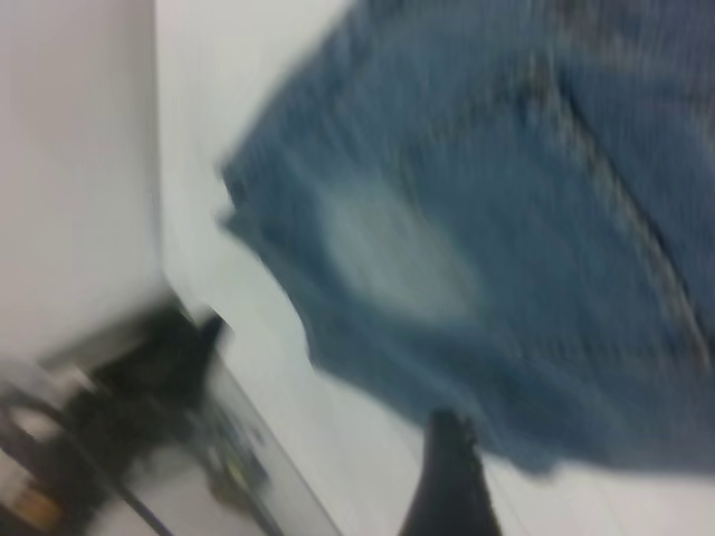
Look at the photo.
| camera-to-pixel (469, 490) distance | 4 inches. |
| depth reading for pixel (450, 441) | 4 inches. |
